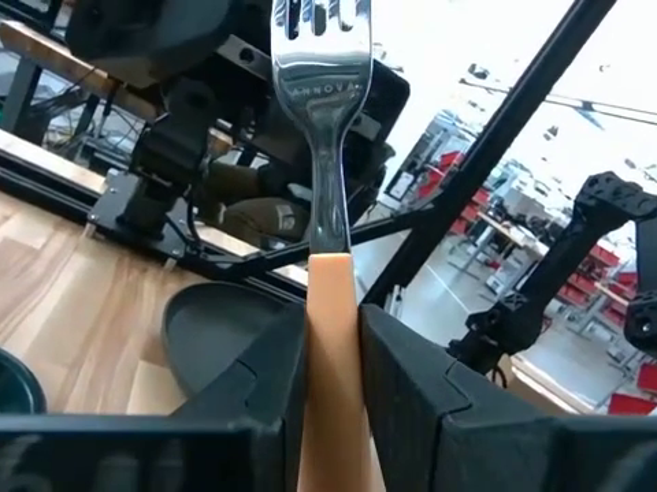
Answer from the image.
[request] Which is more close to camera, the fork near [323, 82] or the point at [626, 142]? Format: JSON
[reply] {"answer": "fork near [323, 82]"}
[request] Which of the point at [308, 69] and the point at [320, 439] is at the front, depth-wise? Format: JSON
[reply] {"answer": "point at [320, 439]"}
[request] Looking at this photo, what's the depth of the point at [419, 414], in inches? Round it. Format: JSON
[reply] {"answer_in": 3}
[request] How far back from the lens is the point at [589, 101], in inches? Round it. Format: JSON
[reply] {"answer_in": 177}
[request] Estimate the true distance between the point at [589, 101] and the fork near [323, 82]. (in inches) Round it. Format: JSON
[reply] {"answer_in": 206}
